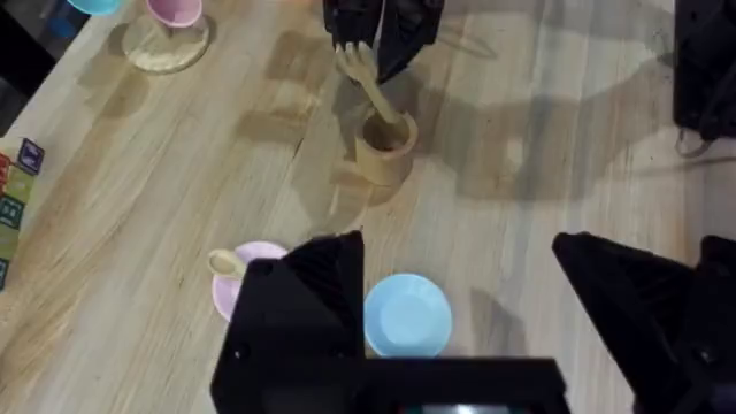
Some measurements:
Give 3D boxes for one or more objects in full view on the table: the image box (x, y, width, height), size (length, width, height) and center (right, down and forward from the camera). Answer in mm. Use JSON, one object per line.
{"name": "wooden cup", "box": [355, 108, 64, 78], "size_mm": [57, 56, 58], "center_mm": [17, -52, 407]}

